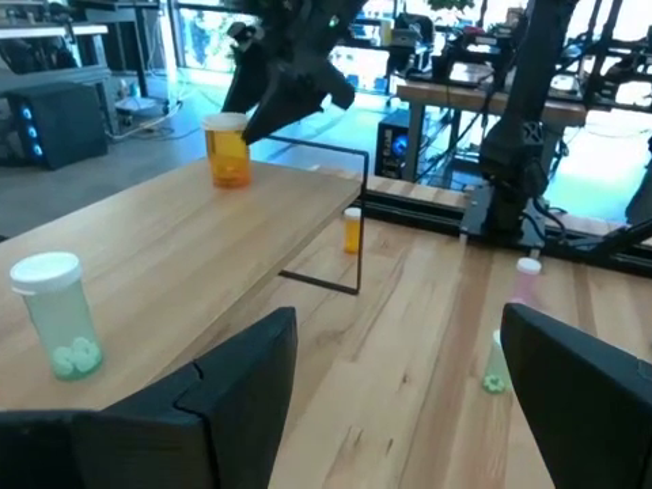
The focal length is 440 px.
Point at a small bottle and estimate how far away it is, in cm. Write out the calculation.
Location: (48, 273)
Edges: (41, 255), (71, 379)
Span in the image = √((71 - 41)² + (379 - 255)²) = 128 px
Actual span ≈ 6.5 cm
Depth = focal length × actual span / span in the image = 440 × 6.5 / 128 = 22.3 cm
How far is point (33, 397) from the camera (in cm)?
21.0
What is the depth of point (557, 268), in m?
0.644
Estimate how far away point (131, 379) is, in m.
0.225
